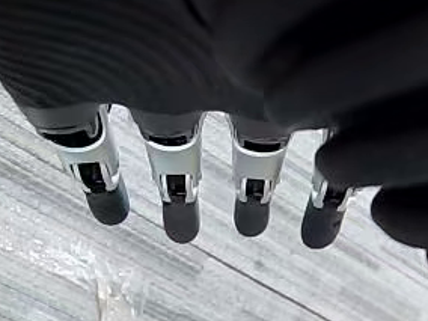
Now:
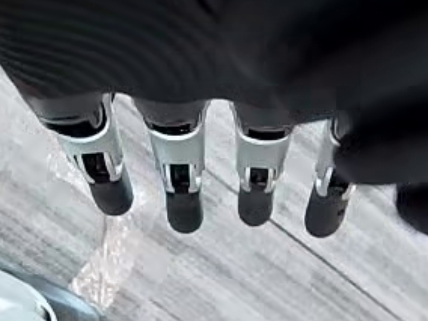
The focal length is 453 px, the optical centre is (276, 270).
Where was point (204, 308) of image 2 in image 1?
out of view
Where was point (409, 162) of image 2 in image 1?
on the gripper
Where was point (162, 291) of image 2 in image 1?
out of view
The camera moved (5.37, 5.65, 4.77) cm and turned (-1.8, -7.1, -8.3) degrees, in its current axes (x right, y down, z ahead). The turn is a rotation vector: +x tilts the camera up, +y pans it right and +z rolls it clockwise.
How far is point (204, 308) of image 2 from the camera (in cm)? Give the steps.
Match in image 1: out of view, so can't triangulate
Depth by eye ≈ 58.3 cm
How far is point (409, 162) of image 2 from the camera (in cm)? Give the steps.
Match in image 1: it moves with the camera, so can't triangulate
Depth by eye ≈ 6.4 cm
